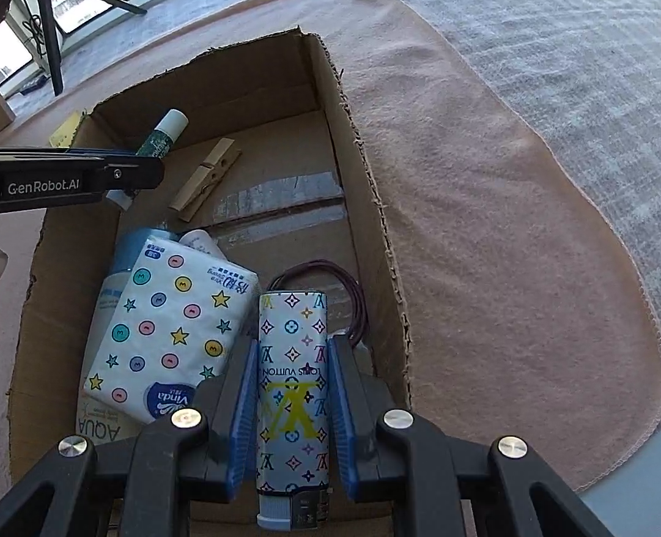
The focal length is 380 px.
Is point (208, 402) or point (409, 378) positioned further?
point (409, 378)

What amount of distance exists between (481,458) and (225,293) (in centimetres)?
10.8

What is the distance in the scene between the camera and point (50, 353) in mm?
149

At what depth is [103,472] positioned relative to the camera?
58 mm

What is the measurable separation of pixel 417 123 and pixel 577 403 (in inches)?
7.28

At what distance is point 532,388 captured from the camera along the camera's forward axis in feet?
0.490

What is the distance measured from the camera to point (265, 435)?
10.0cm

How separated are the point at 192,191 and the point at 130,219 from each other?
0.192 ft

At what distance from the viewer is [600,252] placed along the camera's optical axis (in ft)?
0.551

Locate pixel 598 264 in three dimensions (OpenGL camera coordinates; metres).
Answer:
(0.145, 0.000, -0.166)

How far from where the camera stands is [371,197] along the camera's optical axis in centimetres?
13.5

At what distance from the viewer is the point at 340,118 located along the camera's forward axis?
6.56 inches

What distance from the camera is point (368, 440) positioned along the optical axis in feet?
0.241

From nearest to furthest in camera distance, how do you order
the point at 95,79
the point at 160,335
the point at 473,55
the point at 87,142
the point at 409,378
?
the point at 409,378
the point at 160,335
the point at 87,142
the point at 473,55
the point at 95,79

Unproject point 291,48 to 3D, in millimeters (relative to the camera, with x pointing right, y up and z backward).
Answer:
(-21, 132, -199)

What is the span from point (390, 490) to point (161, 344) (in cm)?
10.1

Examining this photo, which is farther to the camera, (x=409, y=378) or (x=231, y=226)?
(x=231, y=226)

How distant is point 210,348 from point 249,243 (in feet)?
0.266

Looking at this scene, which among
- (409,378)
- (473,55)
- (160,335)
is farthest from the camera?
(473,55)

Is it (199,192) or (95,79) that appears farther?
(95,79)

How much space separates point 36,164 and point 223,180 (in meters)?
0.136

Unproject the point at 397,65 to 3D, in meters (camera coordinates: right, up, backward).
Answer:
(0.054, 0.151, -0.252)

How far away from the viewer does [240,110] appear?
231 millimetres
